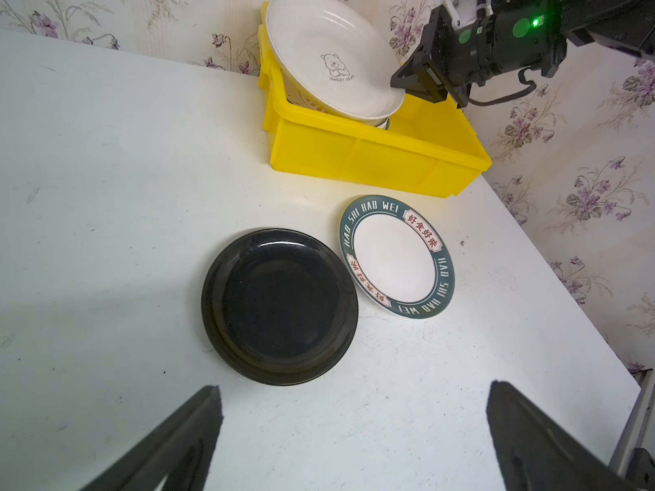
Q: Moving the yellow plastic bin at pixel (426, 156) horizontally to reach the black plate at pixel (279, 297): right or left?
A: Left.
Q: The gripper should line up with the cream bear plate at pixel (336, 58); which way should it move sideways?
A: Left.
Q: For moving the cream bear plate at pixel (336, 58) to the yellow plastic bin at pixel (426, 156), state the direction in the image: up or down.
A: Down.
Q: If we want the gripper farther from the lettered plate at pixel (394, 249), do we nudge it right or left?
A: Left.
